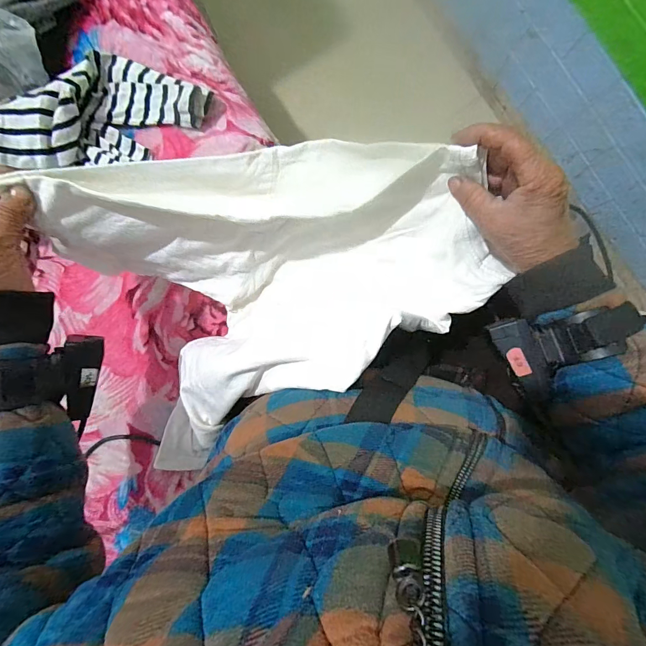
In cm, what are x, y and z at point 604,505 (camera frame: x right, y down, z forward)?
(19.5, 12.6, 25.6)

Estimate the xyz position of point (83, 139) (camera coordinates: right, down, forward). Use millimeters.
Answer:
(-293, -224, 445)

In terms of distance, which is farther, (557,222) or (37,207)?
(37,207)

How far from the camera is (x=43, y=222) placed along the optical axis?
1.011 feet

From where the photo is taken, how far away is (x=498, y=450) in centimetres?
25.4

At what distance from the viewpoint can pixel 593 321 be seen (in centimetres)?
27.0

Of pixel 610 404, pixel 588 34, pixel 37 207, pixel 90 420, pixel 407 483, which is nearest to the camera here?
pixel 407 483

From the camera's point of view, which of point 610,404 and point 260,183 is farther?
point 260,183

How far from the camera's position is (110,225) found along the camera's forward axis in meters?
0.336

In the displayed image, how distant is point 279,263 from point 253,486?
24.6cm

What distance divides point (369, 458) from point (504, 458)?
0.095m

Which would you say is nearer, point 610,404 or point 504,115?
point 610,404

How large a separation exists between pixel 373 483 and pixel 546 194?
9.27 inches

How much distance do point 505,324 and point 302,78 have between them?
2.940 ft

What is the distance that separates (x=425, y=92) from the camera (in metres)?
0.965

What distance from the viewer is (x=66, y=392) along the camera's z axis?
315 mm

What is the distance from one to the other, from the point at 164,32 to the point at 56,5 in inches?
4.62

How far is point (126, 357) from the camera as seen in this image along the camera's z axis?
468 mm

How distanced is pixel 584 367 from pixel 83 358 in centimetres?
41.0

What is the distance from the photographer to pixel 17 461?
266mm

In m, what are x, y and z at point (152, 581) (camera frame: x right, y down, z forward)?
(-0.076, 0.116, 0.166)

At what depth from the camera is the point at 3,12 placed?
1.269 ft

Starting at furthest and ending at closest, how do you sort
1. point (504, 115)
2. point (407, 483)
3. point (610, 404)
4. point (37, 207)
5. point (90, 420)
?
1. point (504, 115)
2. point (90, 420)
3. point (37, 207)
4. point (610, 404)
5. point (407, 483)
